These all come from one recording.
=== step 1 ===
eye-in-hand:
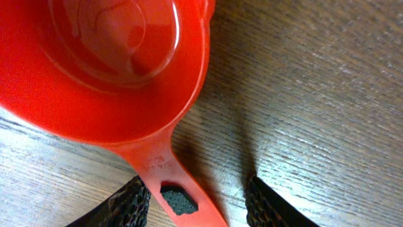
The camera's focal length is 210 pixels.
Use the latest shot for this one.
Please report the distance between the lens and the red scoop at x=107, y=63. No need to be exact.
7 centimeters

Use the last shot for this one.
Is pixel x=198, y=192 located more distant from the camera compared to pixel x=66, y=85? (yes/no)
Yes

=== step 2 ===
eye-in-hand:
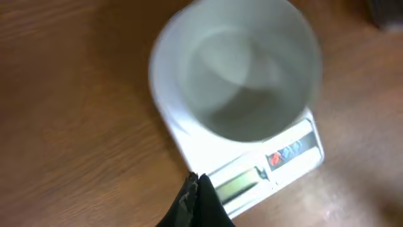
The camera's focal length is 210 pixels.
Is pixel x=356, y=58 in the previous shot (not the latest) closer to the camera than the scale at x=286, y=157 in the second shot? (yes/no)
Yes

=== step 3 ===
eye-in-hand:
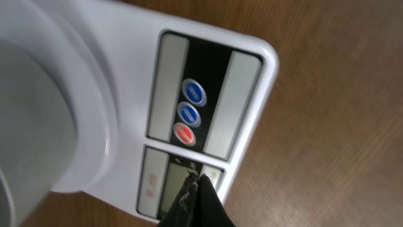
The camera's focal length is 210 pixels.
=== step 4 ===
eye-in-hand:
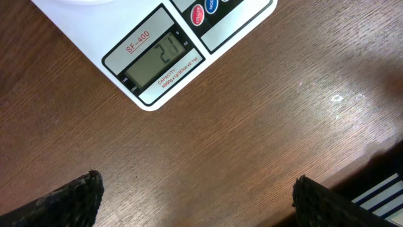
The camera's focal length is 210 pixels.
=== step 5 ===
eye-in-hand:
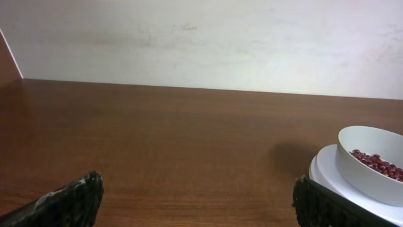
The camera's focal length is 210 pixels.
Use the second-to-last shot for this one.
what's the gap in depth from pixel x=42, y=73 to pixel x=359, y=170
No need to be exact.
6 centimeters

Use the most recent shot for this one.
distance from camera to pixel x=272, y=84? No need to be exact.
62 centimeters

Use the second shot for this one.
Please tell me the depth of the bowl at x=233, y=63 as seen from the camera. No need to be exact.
20 centimeters

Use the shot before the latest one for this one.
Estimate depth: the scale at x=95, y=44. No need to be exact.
16 centimeters

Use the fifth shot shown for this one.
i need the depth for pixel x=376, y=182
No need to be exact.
23 centimeters

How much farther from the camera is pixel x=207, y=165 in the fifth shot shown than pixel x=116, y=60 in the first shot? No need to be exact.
27 centimeters

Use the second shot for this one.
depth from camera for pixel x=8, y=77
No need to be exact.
20 centimeters

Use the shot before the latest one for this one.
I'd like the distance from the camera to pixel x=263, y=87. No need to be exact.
21 centimeters

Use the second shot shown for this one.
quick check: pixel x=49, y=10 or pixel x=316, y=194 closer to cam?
Pixel x=49, y=10

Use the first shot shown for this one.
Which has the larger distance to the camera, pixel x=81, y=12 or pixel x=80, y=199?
Pixel x=80, y=199

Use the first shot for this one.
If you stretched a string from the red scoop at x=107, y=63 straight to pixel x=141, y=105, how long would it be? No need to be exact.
2 centimeters

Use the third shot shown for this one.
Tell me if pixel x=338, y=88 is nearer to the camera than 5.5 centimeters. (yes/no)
No

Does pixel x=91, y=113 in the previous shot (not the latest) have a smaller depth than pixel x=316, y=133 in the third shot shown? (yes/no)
No

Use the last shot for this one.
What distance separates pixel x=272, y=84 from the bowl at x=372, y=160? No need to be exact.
36 centimeters

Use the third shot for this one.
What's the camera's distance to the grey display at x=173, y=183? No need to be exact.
15 centimeters

